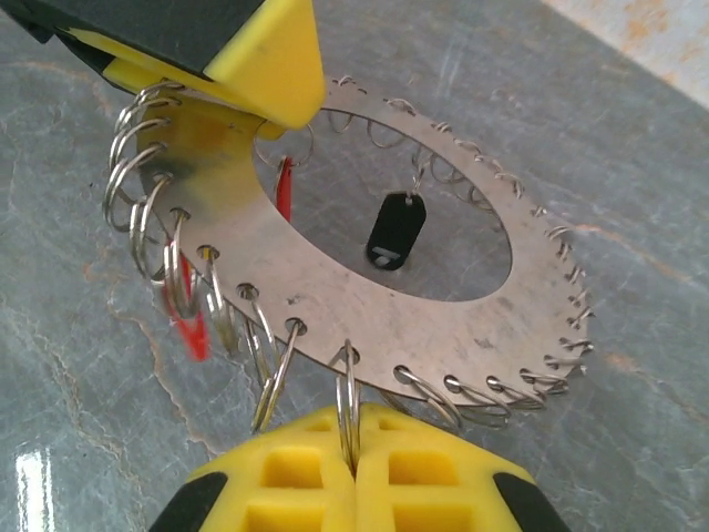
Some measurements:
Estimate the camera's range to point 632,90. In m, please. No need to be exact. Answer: 0.48m
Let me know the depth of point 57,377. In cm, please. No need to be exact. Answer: 22cm
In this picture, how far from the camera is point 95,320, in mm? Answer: 243mm
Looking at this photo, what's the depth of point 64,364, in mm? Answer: 226mm
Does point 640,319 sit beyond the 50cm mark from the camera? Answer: No
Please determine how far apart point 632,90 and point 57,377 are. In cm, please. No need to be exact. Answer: 59cm
